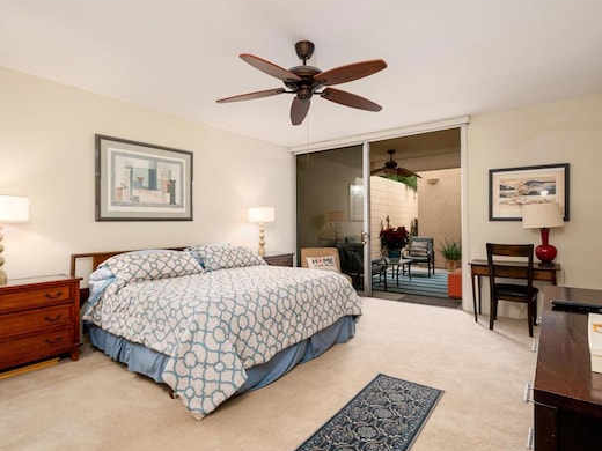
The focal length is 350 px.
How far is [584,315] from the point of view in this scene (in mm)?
1553

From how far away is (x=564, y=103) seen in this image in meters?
3.63

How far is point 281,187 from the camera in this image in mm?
5758

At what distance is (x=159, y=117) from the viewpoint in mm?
4107

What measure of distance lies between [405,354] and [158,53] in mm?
3182

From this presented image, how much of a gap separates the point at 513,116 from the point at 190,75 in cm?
353

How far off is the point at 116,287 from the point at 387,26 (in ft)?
9.52

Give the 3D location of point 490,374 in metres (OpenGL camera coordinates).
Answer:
(1.42, -1.11, -2.52)

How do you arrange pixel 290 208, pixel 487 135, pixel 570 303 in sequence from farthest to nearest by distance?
pixel 290 208, pixel 487 135, pixel 570 303

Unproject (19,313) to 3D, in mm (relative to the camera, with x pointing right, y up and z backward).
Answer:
(-2125, -671, -2702)

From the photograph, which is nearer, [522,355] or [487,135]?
[522,355]

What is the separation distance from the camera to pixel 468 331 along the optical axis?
11.6 feet

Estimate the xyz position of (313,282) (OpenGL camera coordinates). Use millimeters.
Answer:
(112, -506, -3043)

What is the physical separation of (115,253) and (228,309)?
202cm

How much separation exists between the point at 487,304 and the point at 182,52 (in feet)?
13.9

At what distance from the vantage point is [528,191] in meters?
3.84

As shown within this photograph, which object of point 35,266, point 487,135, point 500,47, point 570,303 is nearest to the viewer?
point 570,303

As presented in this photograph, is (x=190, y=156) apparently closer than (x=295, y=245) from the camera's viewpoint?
Yes

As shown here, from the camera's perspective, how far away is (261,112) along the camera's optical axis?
411 centimetres

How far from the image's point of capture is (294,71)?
2.33 meters

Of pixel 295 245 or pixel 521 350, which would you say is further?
pixel 295 245

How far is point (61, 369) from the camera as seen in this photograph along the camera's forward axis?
2.82m

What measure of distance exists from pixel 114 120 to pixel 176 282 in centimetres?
193
